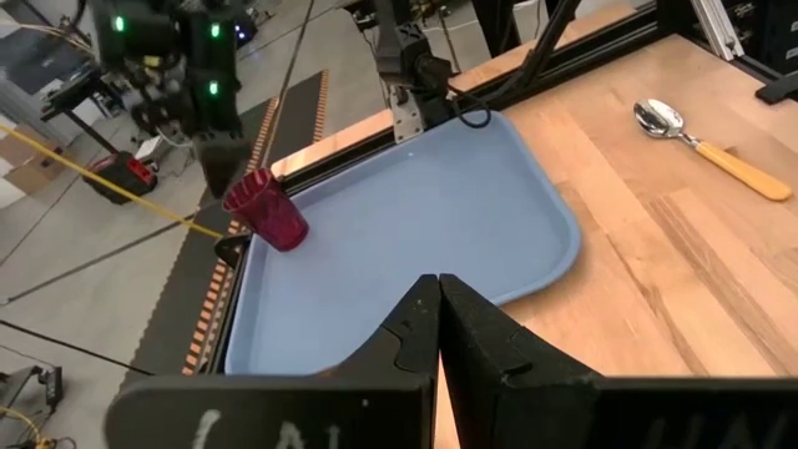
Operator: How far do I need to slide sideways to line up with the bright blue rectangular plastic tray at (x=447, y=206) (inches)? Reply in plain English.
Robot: The left/right gap between the gripper fingers and the bright blue rectangular plastic tray at (x=447, y=206) measures 2.0 inches to the right.
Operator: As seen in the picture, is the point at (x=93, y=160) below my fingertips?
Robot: No.
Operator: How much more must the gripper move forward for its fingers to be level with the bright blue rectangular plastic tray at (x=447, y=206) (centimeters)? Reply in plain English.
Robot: Looking down the gripper's axis, the fingertips are behind the bright blue rectangular plastic tray at (x=447, y=206) by 43.4 centimeters.
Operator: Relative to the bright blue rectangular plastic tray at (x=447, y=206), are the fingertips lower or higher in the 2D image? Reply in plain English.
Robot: In the 2D image, the fingertips appear lower than the bright blue rectangular plastic tray at (x=447, y=206).
